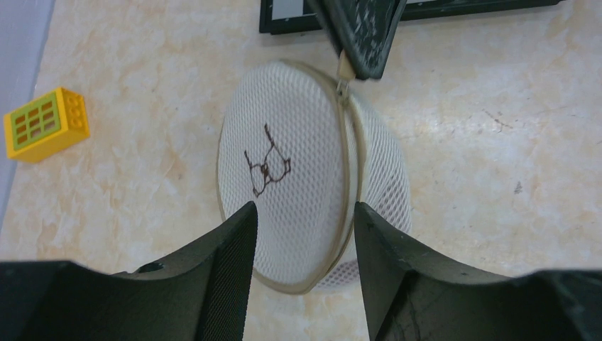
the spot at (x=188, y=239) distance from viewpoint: 35.1 centimetres
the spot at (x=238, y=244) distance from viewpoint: 10.7 centimetres
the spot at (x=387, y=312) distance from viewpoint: 8.8 centimetres
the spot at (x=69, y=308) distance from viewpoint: 3.7 centimetres
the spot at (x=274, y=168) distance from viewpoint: 20.2 centimetres
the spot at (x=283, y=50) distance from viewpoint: 36.5 centimetres
